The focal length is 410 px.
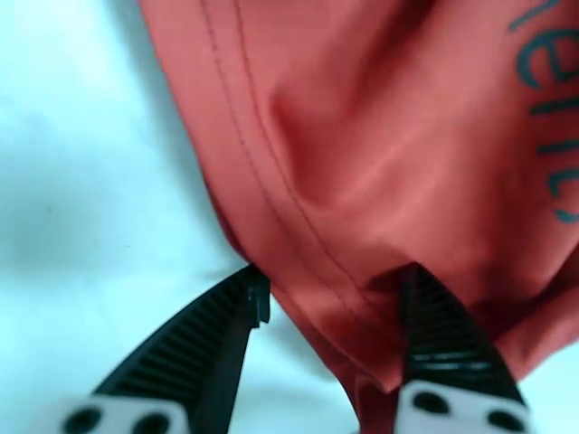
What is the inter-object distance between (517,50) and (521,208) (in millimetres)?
47

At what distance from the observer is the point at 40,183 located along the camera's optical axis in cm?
11.7

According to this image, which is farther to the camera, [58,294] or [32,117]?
[58,294]

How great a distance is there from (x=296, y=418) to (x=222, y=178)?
0.355ft

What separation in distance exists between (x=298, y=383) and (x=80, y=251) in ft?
0.30

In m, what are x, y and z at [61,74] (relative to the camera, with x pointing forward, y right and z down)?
(0.105, -0.058, -0.036)

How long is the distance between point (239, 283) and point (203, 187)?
1.19 inches

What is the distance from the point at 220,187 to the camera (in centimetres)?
11.4

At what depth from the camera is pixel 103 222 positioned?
124mm

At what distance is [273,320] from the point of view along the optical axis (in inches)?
5.60

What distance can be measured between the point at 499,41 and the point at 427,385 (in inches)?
3.38

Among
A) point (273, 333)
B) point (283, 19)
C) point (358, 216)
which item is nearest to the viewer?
point (283, 19)

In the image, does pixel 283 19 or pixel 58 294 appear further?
pixel 58 294

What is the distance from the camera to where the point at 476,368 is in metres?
0.09

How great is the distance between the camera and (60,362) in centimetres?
14.7

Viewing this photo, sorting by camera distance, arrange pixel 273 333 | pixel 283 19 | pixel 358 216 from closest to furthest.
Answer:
1. pixel 283 19
2. pixel 358 216
3. pixel 273 333

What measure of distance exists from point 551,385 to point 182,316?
0.15 m

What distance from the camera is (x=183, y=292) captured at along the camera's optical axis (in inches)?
5.39

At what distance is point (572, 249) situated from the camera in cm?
12.8

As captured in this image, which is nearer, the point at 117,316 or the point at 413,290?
the point at 413,290

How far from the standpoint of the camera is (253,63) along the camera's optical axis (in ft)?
0.34

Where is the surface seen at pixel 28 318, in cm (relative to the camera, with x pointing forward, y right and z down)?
(13.8, -8.8, 3.4)

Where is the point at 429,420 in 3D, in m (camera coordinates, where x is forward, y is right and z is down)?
(0.071, 0.024, 0.036)
